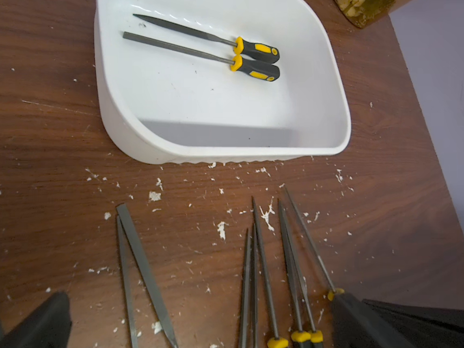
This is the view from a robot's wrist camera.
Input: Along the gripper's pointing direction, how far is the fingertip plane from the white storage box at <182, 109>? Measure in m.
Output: 0.175 meters along the approach axis.
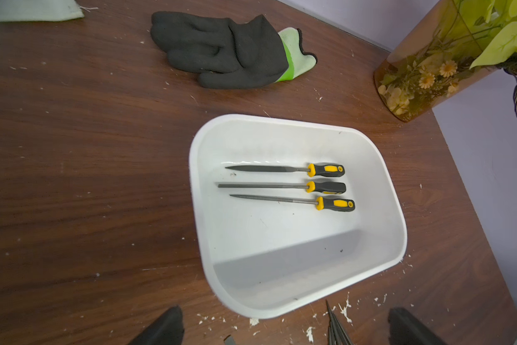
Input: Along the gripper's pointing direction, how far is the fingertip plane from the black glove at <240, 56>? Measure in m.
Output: 0.266 meters along the approach axis.
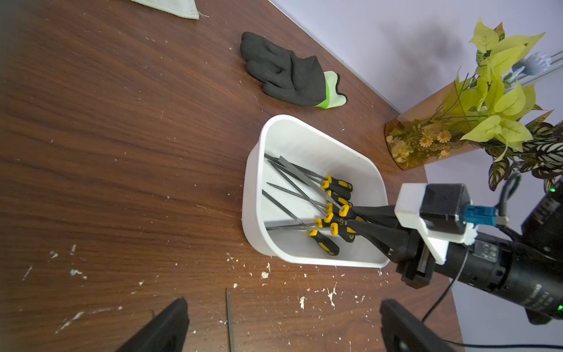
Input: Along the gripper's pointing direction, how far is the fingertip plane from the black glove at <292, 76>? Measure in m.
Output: 0.335 meters along the approach axis.
